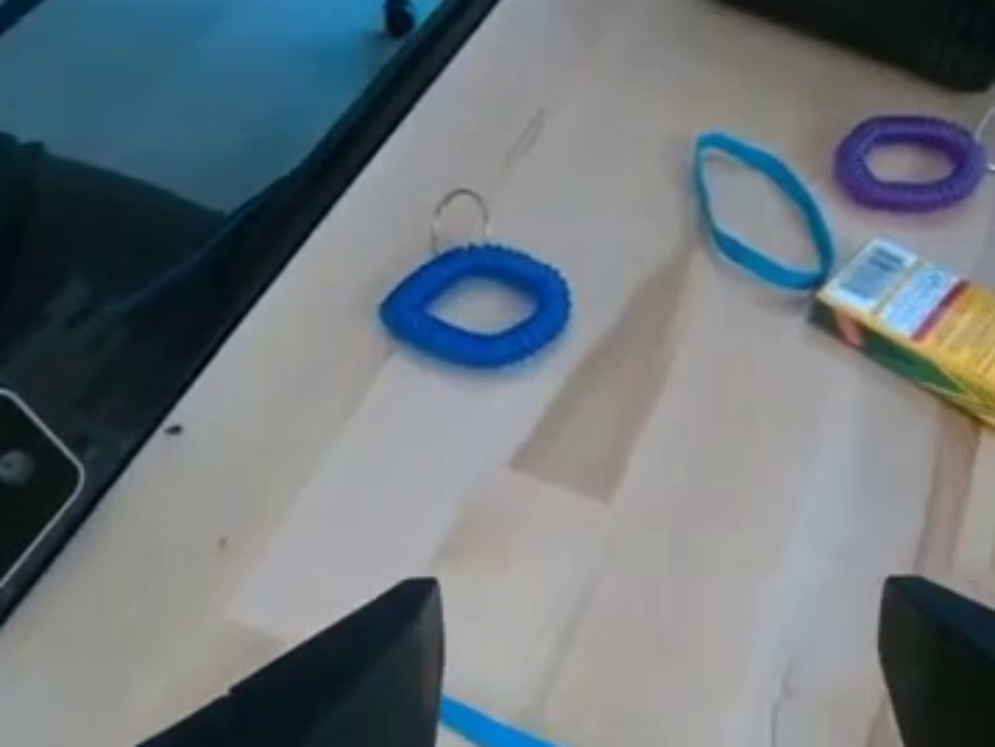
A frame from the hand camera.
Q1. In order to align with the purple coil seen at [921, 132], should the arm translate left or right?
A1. Right.

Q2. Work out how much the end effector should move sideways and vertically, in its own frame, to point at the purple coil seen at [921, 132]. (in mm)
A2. Right by 109 millimeters, then up by 50 millimeters.

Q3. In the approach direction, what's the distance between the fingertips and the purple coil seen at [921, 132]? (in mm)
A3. 258 millimeters.

